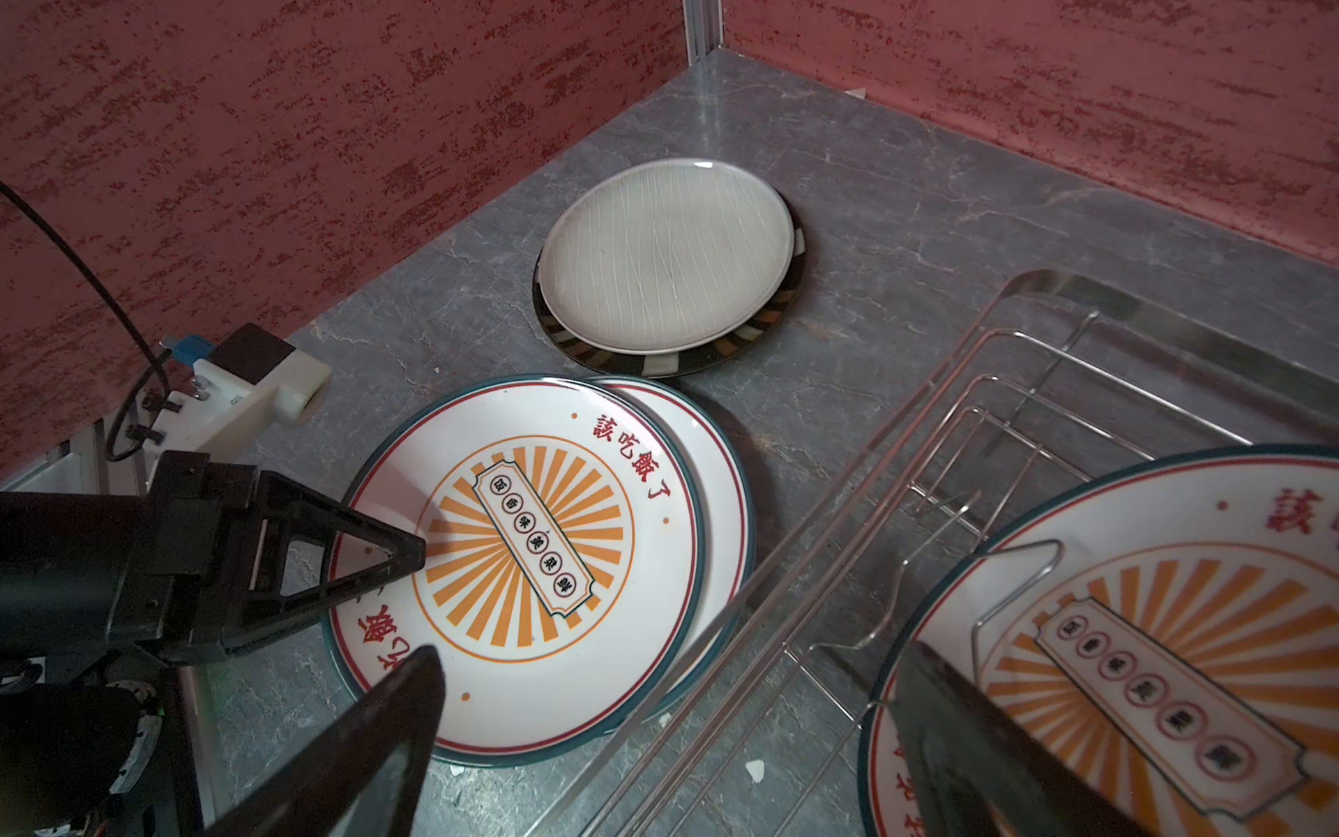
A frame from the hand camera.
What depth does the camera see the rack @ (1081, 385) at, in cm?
Approx. 29.9 cm
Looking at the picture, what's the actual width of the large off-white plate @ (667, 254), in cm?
Approx. 20.5 cm
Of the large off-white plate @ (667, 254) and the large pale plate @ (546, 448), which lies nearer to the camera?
The large pale plate
